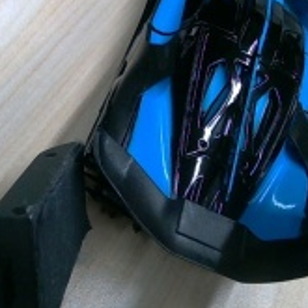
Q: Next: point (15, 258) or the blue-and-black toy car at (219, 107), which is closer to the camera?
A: Point (15, 258) is in front.
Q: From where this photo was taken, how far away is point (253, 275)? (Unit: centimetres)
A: 9.4 centimetres from the camera.
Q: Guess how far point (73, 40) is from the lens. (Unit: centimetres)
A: Estimated at 13.7 centimetres.
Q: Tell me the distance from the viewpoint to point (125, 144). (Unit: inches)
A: I'd estimate 3.7 inches.
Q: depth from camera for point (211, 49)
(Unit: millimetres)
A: That's 111 millimetres.
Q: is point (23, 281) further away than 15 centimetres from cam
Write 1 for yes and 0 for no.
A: 0
